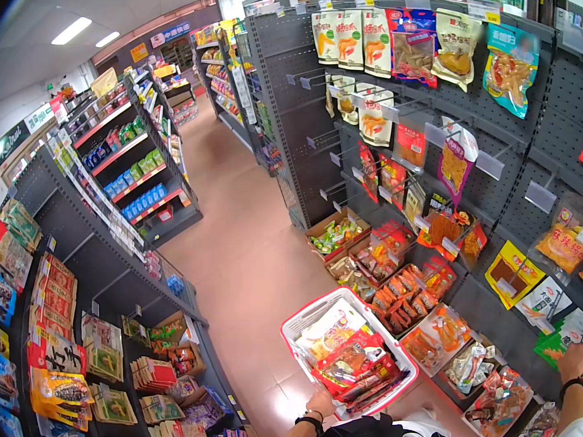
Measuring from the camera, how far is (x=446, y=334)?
1018mm

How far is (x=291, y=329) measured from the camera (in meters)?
0.86

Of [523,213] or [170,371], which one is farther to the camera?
[170,371]

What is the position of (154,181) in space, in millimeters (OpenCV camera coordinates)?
(-1205, -323, 1962)

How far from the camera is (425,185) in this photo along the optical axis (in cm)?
87.0

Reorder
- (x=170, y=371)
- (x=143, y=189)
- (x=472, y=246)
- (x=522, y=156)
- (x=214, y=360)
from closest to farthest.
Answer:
(x=522, y=156)
(x=472, y=246)
(x=170, y=371)
(x=214, y=360)
(x=143, y=189)

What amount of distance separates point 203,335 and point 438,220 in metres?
1.49

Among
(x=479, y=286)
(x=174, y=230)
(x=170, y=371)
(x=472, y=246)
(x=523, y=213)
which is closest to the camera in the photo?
(x=523, y=213)

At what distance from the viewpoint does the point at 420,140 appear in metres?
0.64

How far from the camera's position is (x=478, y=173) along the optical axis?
612 mm

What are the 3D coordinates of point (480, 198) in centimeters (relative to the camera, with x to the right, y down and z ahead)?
(59.9, -7.3, 64.1)

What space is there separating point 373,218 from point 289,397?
1.17m

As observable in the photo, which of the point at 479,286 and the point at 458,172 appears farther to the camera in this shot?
the point at 479,286

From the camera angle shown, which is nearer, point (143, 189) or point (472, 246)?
point (472, 246)

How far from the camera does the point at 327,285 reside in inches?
67.09

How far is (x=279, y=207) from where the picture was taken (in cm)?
206.7

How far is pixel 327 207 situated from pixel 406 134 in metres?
0.97

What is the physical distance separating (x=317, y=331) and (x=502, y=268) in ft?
2.33

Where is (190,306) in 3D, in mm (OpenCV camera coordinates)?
(-705, 583, 1557)

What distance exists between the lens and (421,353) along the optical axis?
98.4cm

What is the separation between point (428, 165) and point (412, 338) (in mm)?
867

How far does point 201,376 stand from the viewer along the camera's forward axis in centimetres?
118.9

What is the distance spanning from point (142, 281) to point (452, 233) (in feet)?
4.86
